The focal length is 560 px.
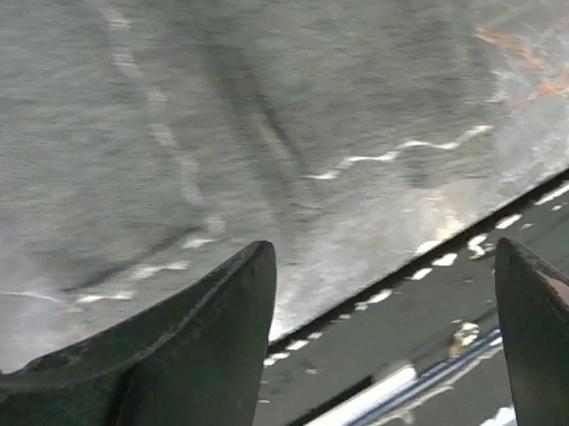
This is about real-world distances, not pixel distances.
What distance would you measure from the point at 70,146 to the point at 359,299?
12.8 cm

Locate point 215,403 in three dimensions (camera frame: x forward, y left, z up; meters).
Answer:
(0.102, 0.011, -0.033)

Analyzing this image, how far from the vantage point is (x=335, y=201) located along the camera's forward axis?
220 millimetres

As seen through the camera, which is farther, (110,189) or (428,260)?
(428,260)

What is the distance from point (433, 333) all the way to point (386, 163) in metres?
0.094

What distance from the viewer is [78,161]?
197mm

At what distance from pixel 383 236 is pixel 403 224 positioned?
0.033 ft

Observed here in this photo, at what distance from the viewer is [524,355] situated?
0.362ft

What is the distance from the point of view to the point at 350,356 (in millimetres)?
258

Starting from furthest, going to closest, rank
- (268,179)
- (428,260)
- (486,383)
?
(486,383)
(428,260)
(268,179)

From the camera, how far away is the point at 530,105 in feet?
0.708

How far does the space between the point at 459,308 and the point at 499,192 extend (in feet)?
0.201

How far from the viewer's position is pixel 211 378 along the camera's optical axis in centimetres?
10.1

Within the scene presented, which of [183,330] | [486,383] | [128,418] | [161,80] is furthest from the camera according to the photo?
[486,383]

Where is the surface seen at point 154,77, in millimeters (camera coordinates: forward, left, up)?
(188, 40, 44)

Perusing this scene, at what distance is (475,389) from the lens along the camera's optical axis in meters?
0.282

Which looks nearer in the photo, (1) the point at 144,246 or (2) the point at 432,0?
(2) the point at 432,0

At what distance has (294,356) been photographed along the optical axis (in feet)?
0.828

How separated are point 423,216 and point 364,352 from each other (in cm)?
7.2

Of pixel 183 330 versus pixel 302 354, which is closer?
pixel 183 330

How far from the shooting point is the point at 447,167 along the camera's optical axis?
8.75 inches

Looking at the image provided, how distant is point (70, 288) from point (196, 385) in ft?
0.455

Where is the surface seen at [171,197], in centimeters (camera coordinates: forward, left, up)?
(20.8, 3.8, 0.6)
